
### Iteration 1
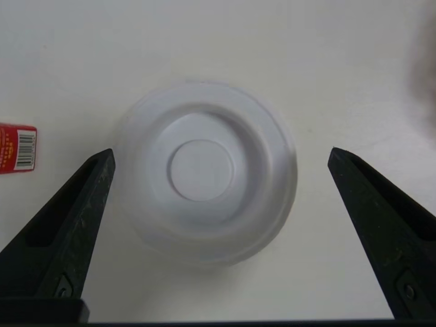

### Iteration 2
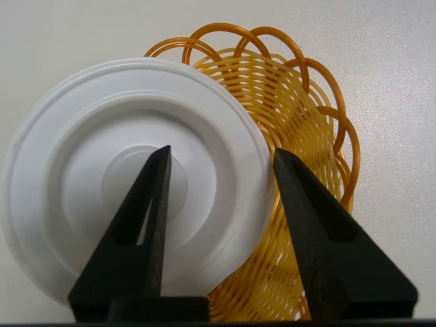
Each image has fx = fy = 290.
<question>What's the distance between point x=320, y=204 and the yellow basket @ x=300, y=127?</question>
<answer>4.7 centimeters</answer>
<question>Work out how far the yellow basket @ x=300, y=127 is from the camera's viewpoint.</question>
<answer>15.1 centimeters</answer>
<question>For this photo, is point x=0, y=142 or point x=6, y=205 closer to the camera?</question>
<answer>Point x=6, y=205</answer>
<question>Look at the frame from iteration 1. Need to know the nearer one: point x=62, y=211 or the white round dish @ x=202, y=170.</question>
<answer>Point x=62, y=211</answer>
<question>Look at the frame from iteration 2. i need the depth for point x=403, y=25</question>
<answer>18.5 centimeters</answer>
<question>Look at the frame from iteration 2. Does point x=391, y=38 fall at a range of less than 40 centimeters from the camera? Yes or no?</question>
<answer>Yes</answer>
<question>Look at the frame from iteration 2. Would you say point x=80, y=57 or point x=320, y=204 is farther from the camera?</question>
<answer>Point x=80, y=57</answer>
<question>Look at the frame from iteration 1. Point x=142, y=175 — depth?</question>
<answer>19.4 centimeters</answer>
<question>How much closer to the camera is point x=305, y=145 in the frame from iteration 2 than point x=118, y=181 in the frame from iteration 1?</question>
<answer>4.8 centimeters</answer>
